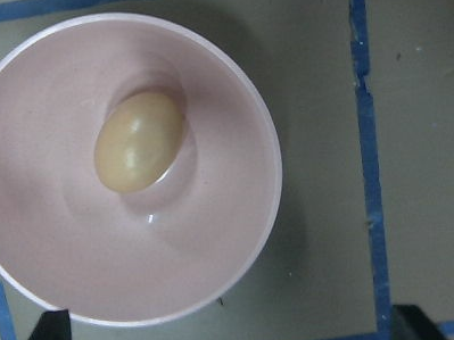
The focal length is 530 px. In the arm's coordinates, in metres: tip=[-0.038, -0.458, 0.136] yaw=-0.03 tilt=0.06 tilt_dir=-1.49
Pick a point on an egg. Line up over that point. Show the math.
Egg: pixel (140, 137)
Where the gripper would land: (206, 188)
Gap right in the picture: about -0.035 m
Gap up in the picture: about 0.036 m
Picture right, in the arm's axes = (cos(yaw), sin(yaw)) = (cos(-0.03), sin(-0.03)) = (1.000, -0.030)
Picture up, in the arm's axes = (-sin(yaw), cos(yaw)) = (0.030, 1.000)
Move = gap right * picture right + gap up * picture up = -0.035 * (1.000, -0.030) + 0.036 * (0.030, 1.000) = (-0.034, 0.037) m
Goal = tip + move = (-0.038, -0.458) + (-0.034, 0.037) = (-0.072, -0.421) m
Distance to move = sqrt((-0.034)^2 + 0.037^2) = 0.050 m
Lined up to begin with (within 0.02 m)? 0.050 >= 0.02, so no
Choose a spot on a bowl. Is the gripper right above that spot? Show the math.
Bowl: pixel (142, 257)
Where the gripper would land: (206, 188)
Gap right in the picture: about -0.037 m
Gap up in the picture: about -0.034 m
Picture right, in the arm's axes = (cos(yaw), sin(yaw)) = (cos(-0.03), sin(-0.03)) = (1.000, -0.030)
Picture up, in the arm's axes = (-sin(yaw), cos(yaw)) = (0.030, 1.000)
Move = gap right * picture right + gap up * picture up = -0.037 * (1.000, -0.030) + (-0.034) * (0.030, 1.000) = (-0.038, -0.033) m
Goal = tip + move = (-0.038, -0.458) + (-0.038, -0.033) = (-0.076, -0.491) m
Distance to move = sqrt((-0.038)^2 + (-0.033)^2) = 0.050 m
Lined up (within 0.02 m)? 0.050 >= 0.02, so no
